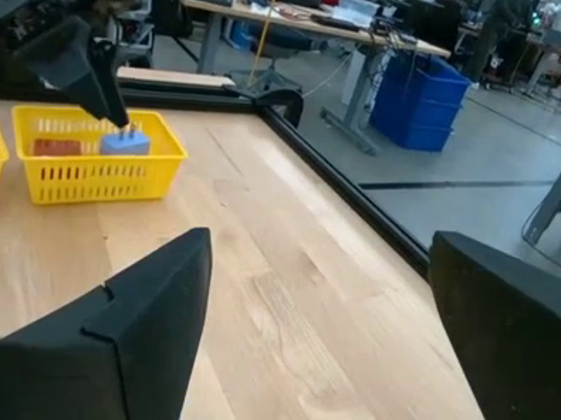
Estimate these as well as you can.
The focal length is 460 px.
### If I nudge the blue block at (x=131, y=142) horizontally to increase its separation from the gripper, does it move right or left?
left

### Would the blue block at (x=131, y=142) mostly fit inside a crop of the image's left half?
yes

